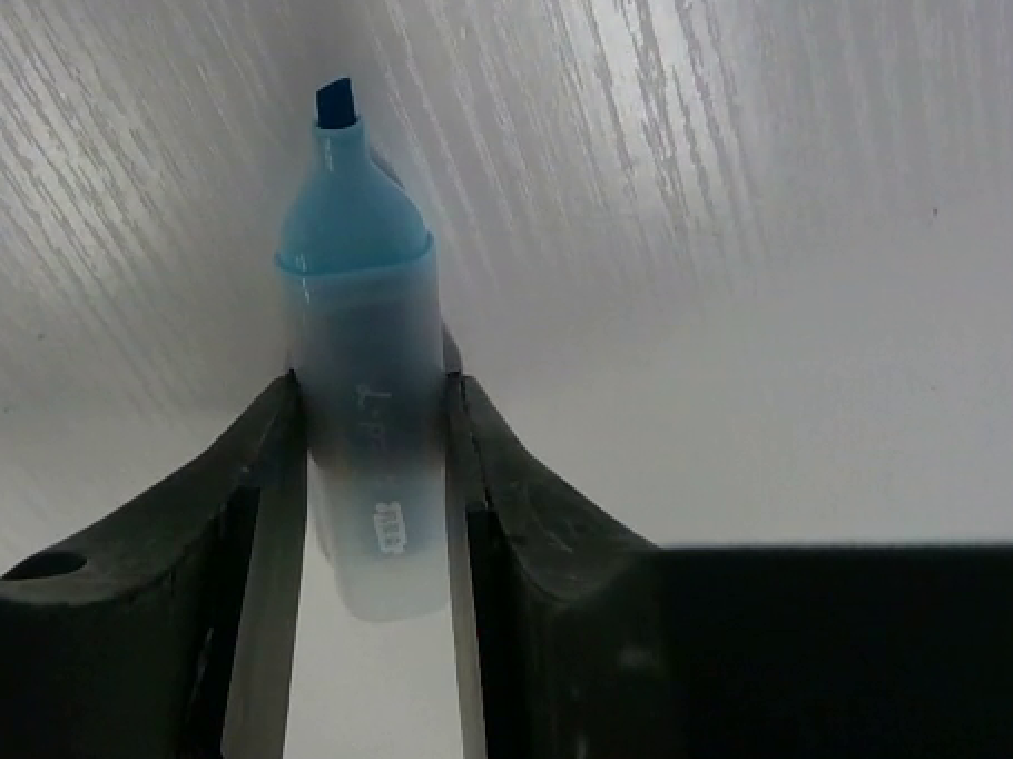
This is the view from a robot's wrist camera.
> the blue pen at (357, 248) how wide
23 mm.
